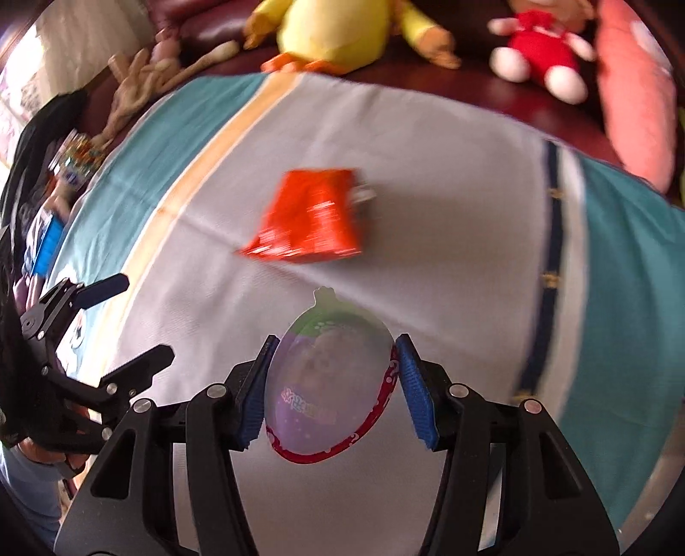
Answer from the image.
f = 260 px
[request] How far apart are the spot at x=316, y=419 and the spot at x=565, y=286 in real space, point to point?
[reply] A string stretched from the spot at x=316, y=419 to the spot at x=565, y=286 would measure 0.193 m.
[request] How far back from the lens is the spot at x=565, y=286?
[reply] Judging by eye, the spot at x=565, y=286 is 0.143 m from the camera.
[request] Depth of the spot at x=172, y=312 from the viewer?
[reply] The distance from the camera to the spot at x=172, y=312 is 0.184 m.
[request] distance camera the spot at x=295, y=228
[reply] Seen from the camera, the spot at x=295, y=228 lies at a depth of 0.143 m.
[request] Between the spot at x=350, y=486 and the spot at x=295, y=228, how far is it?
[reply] The 3D distance between the spot at x=295, y=228 and the spot at x=350, y=486 comes to 0.161 m.
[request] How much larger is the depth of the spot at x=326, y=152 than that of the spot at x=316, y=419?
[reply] Measured from the camera, the spot at x=326, y=152 sits behind the spot at x=316, y=419 by 0.124 m.
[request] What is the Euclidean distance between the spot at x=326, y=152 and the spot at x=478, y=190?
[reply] A straight line from the spot at x=326, y=152 to the spot at x=478, y=190 would be 0.135 m long.
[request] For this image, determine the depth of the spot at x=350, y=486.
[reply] The spot at x=350, y=486 appears at a camera distance of 0.124 m.
